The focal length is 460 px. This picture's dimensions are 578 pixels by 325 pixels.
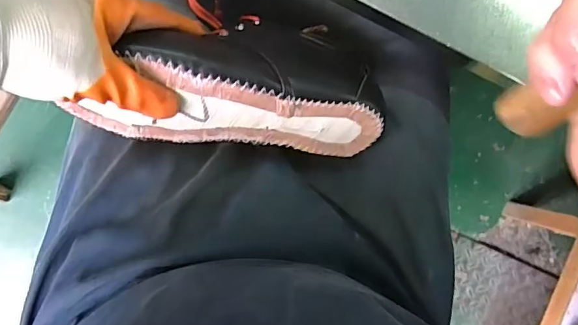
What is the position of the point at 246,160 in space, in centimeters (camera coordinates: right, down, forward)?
(-3.8, -0.2, 40.6)

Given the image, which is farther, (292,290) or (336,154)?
(336,154)

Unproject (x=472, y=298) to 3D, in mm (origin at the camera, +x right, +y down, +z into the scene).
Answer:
(455, 337, 1128)

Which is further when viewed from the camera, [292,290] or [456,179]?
[456,179]

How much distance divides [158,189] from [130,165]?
0.104 feet

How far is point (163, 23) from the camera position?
12.76 inches

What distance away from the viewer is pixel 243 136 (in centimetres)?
37.5

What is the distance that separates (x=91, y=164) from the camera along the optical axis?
388 millimetres

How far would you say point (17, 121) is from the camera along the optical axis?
93.8cm

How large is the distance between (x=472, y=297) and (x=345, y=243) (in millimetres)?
904

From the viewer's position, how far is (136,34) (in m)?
0.317

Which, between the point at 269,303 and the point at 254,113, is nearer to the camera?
the point at 269,303

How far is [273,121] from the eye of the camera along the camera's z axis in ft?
1.204

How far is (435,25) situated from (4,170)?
0.923m

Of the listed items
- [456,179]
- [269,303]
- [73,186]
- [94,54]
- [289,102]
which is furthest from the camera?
[456,179]

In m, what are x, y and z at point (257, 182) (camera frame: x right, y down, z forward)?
(-0.027, 0.017, 0.392)

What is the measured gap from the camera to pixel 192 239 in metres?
0.366

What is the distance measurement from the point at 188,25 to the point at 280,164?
0.466 feet

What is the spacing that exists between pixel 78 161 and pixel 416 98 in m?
0.311

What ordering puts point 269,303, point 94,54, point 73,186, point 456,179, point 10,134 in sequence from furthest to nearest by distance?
point 456,179
point 10,134
point 73,186
point 94,54
point 269,303

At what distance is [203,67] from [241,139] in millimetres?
77

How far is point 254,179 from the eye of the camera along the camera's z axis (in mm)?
393

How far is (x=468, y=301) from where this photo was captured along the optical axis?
1129 millimetres
